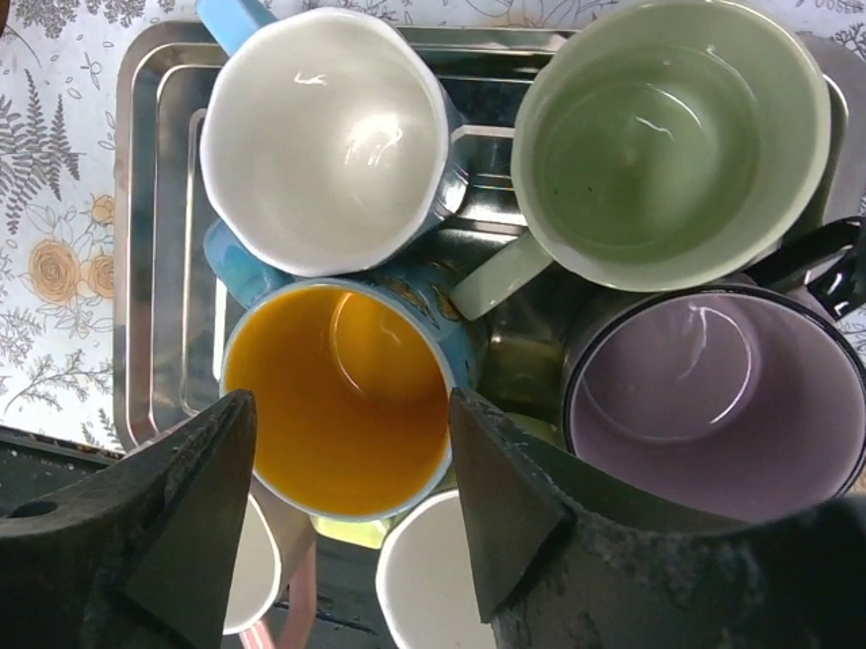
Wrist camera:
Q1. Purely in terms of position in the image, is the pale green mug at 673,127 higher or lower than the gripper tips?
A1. Higher.

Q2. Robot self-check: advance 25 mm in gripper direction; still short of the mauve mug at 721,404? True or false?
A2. True.

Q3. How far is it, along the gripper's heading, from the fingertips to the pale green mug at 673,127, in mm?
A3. 141

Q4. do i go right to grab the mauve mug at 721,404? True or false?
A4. True.

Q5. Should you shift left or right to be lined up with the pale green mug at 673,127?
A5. right

